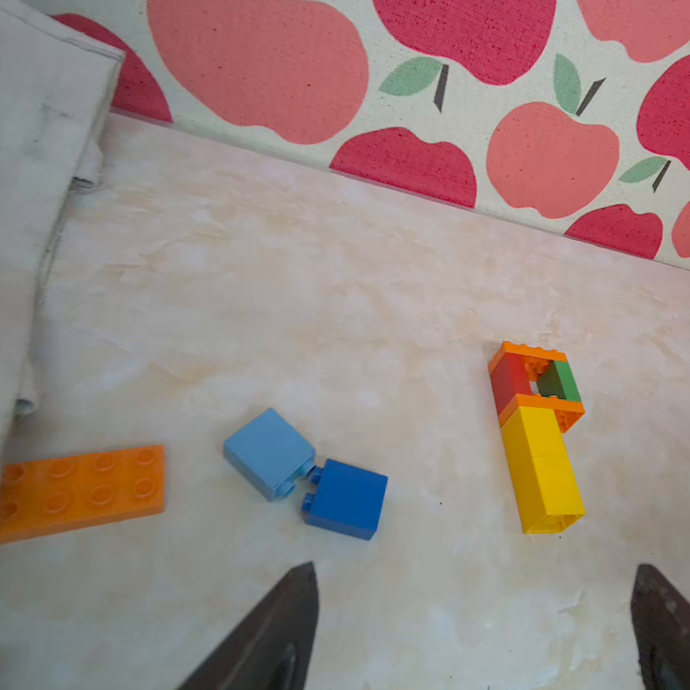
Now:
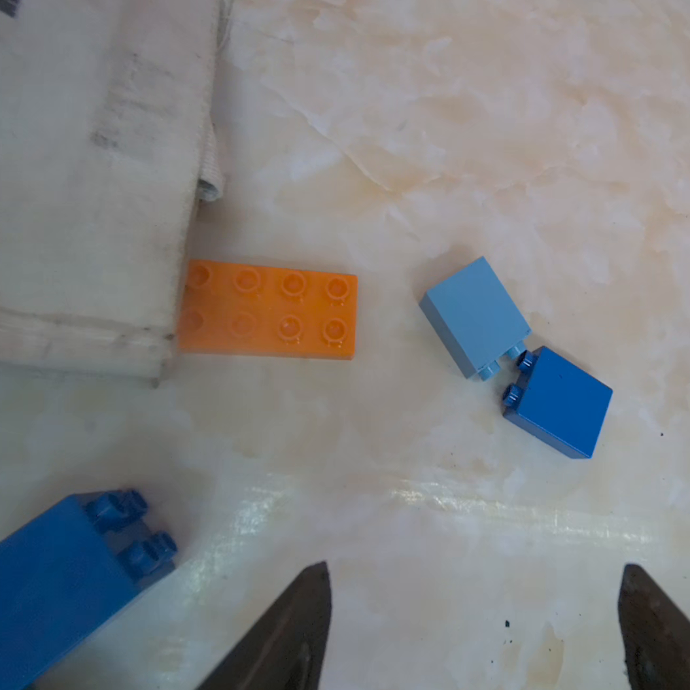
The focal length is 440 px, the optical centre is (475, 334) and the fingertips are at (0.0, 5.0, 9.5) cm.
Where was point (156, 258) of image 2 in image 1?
out of view
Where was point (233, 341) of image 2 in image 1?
[47, 517]
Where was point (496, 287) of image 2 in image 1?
[285, 427]
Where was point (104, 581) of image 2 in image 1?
out of view
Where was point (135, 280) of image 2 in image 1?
out of view
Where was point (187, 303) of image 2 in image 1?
[3, 495]
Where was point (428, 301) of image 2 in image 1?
[227, 449]
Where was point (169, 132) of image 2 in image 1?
out of view
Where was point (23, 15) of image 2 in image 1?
out of view
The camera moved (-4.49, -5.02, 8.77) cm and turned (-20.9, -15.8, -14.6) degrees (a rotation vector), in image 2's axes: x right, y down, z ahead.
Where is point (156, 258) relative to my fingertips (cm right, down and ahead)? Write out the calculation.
In image 1: out of view, so can't triangulate
Depth ≈ 13.6 cm
Right of the camera ≈ -9.9 cm
Down from the camera ≈ -2.2 cm
From the fingertips = (right, down, depth) − fingertips = (-9.9, -2.2, 13.6) − (0.0, 5.0, 9.5) = (-9.9, -7.2, 4.1) cm
Between the fingers? no
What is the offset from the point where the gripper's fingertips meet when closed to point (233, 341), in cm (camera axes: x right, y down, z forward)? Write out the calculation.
In image 1: (47, 517)
Lens distortion: small, but non-square pixels can throw off triangulation
Depth ≈ 16.1 cm
Right of the camera = (x − centre x) × depth ÷ focal length = (233 − 475) × 16.1 ÷ 440 = -8.9 cm
Down from the camera = (y − centre y) × depth ÷ focal length = (341 − 334) × 16.1 ÷ 440 = 0.3 cm
From the fingertips = (right, down, depth) − fingertips = (-8.9, 0.3, 16.1) − (0.0, 5.0, 9.5) = (-8.9, -4.7, 6.6) cm
Between the fingers? no
